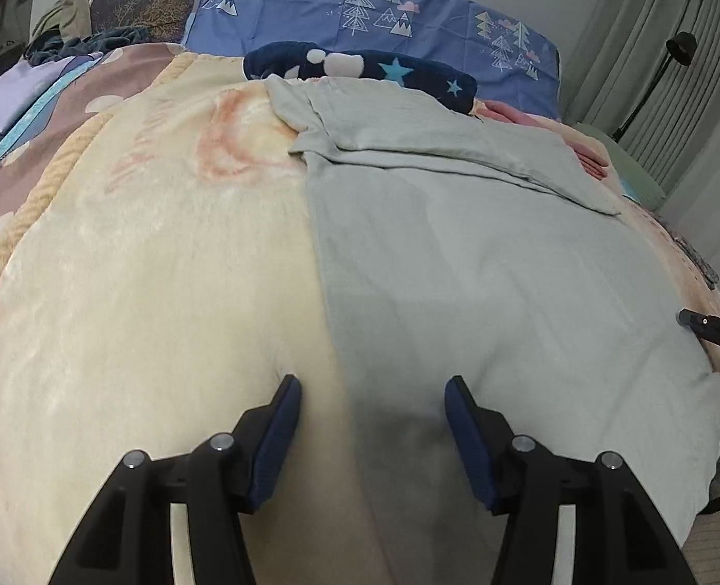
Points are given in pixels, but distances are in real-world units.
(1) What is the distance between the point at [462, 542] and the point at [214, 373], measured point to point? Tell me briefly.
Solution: Around 11.3 cm.
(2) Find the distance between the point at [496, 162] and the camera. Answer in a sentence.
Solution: It's 29.4 cm away.
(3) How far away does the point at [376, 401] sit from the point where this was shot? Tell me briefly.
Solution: Depth: 11.3 cm.
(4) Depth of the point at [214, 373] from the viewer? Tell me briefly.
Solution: Approximately 10.8 cm.
